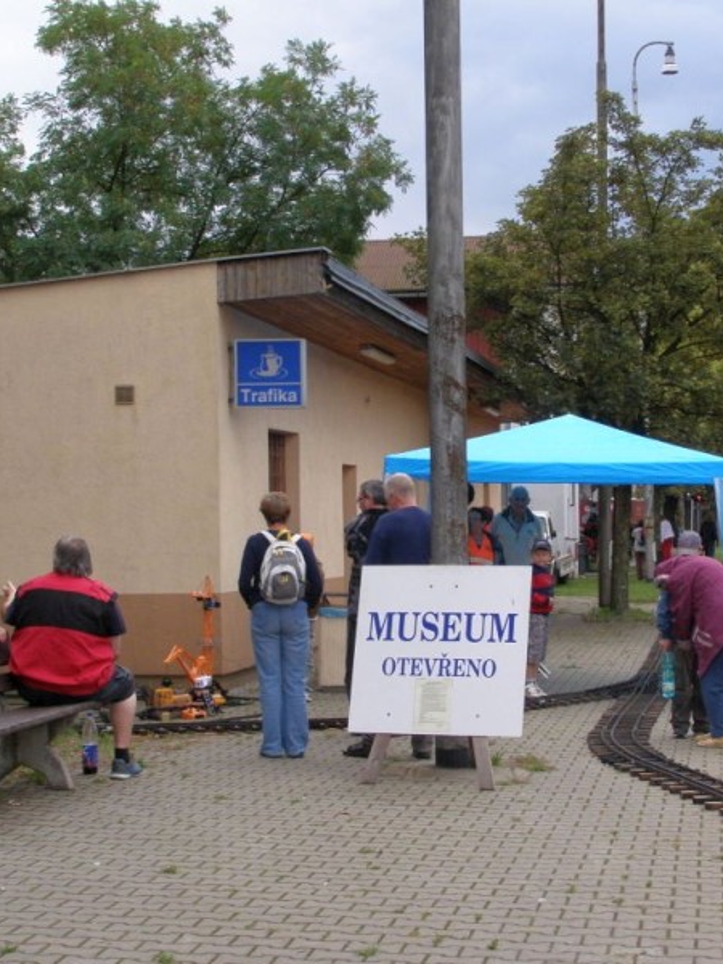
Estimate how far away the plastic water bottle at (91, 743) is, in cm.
889.1
